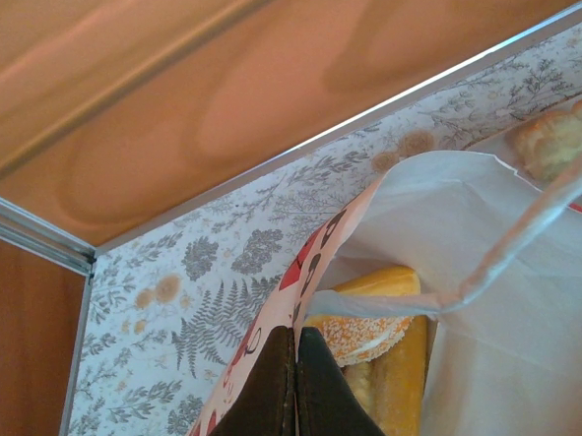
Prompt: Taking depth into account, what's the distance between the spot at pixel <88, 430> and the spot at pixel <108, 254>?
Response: Approximately 10 inches.

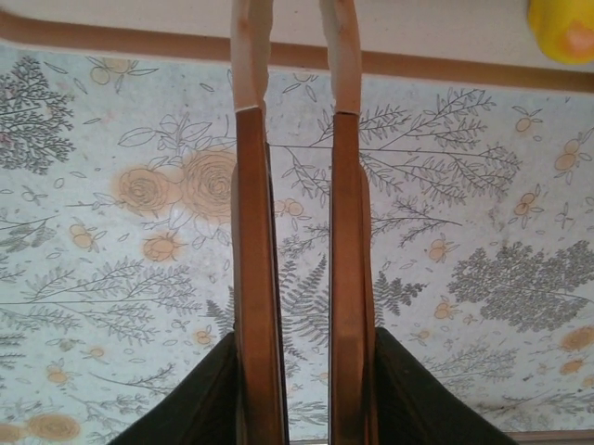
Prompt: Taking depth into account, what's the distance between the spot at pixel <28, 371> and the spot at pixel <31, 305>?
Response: Approximately 3 inches.

